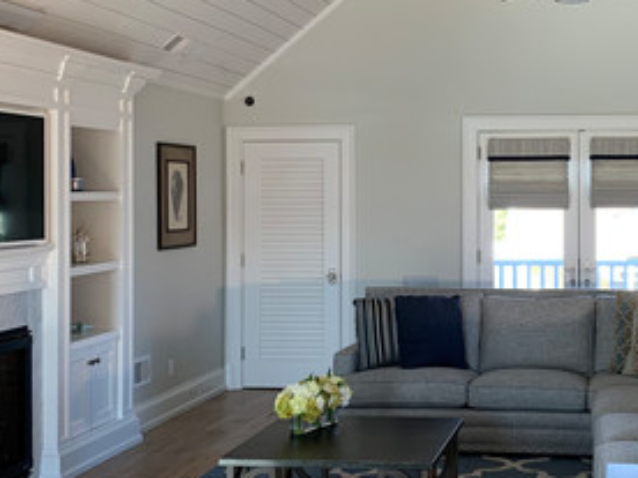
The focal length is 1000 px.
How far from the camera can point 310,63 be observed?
7620 millimetres

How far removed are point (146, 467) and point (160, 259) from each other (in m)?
1.66

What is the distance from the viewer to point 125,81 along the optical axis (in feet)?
20.0

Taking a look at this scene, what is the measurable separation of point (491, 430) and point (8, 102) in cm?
307

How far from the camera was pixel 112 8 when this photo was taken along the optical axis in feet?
18.0

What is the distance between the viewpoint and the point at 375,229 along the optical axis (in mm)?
7590

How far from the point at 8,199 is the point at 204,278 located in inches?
101

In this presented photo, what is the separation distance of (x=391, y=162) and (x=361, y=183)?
28cm

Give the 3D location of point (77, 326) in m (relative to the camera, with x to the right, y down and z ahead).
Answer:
(-1.38, 0.50, 6.16)

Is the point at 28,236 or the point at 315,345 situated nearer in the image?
the point at 28,236

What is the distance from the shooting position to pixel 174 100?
714cm

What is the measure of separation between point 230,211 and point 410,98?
5.43ft

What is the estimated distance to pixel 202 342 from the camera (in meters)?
7.65

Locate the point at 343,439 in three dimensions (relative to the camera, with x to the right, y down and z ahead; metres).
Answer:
(0.12, 0.87, 4.44)

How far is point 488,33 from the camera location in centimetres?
724

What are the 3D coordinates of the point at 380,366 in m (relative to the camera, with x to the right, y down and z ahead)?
(0.38, 0.77, 6.13)

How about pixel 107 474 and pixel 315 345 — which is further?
pixel 315 345

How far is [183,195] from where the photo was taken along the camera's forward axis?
24.0ft

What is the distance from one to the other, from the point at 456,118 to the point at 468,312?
1.74m

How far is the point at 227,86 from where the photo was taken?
7.73 m

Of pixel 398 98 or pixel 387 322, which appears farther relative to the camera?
pixel 398 98
